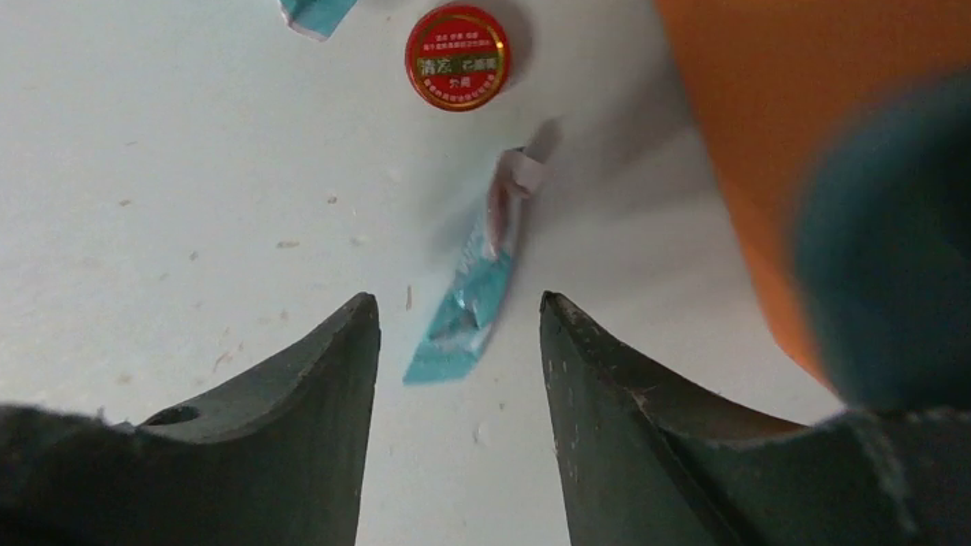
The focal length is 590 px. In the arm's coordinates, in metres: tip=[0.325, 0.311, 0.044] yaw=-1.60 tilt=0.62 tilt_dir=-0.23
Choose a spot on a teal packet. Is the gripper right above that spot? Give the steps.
Teal packet: at (453, 344)
Going straight down, the gripper lands at: (450, 281)
Gap right in the picture ≈ 0.001 m
Gap up in the picture ≈ -0.019 m
Picture right, in the arm's axes = (cos(yaw), sin(yaw)) = (cos(-1.60), sin(-1.60)) = (-0.029, -1.000)
Picture up, in the arm's axes = (-sin(yaw), cos(yaw)) = (1.000, -0.029)
Move = gap right × picture right + gap up × picture up = 0.001 × (-0.029, -1.000) + (-0.019) × (1.000, -0.029) = (-0.019, 0.000) m
Goal = tip + move = (0.325, 0.311) + (-0.019, 0.000) = (0.306, 0.311) m
Length of the move = √((-0.019)² + 0.000²) = 0.019 m
Lined up (within 0.02 m)? 0.019 < 0.02, so yes
